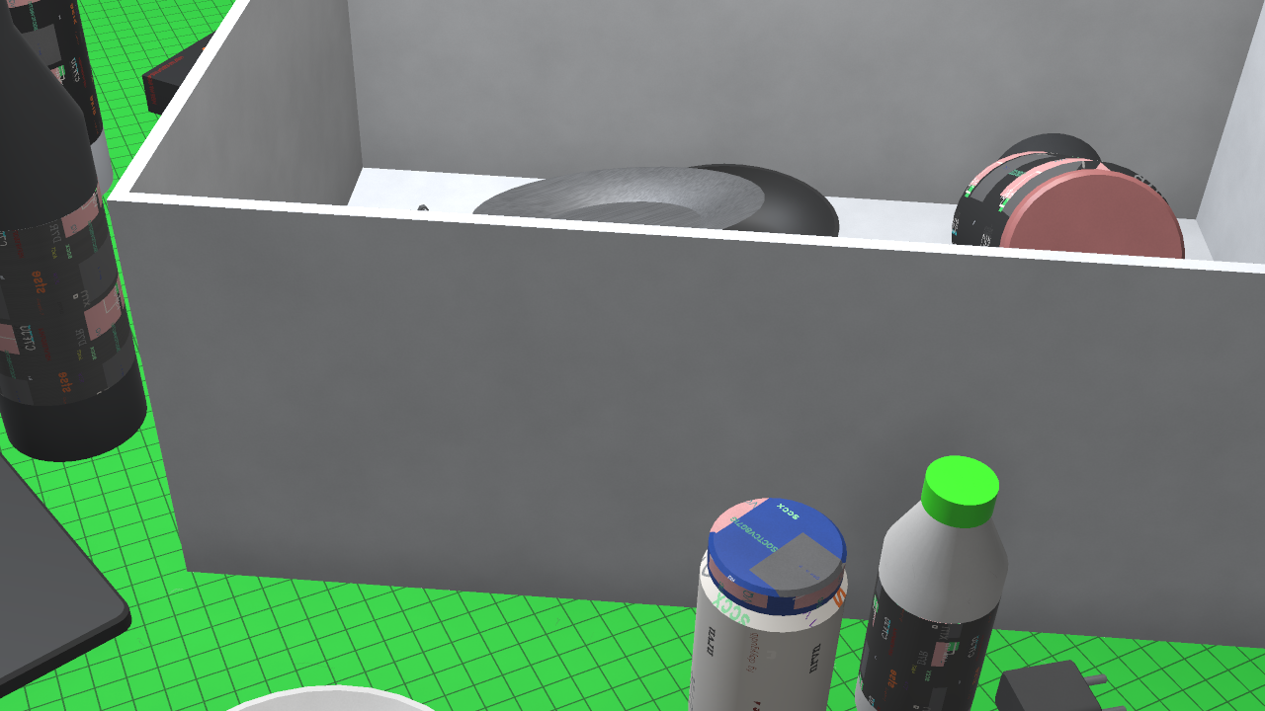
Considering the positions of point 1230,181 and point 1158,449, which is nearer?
point 1158,449

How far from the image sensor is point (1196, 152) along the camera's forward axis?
1009mm

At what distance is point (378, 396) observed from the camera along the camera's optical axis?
2.208ft

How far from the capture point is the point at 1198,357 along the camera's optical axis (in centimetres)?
63.0

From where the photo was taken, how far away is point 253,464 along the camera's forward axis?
0.704 meters

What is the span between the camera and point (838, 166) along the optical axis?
1.034 m

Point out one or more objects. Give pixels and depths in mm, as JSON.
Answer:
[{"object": "jar", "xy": [768, 609], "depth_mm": 601}]

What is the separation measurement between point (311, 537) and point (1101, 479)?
1.230 ft

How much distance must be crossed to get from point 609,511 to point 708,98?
0.395m

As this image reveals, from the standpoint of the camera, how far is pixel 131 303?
650 mm

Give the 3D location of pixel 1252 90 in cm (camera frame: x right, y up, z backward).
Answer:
(39.5, 16.9, -95.0)

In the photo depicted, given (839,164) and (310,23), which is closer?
(310,23)

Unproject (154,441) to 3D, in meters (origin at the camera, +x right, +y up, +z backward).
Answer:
(-0.265, -0.048, -0.828)

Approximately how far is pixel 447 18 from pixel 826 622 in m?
0.538

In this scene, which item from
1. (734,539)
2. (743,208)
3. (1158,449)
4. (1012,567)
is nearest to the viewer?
(734,539)

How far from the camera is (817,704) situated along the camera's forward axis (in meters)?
0.649

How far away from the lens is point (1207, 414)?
648mm

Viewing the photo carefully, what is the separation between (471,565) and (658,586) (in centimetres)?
9.3
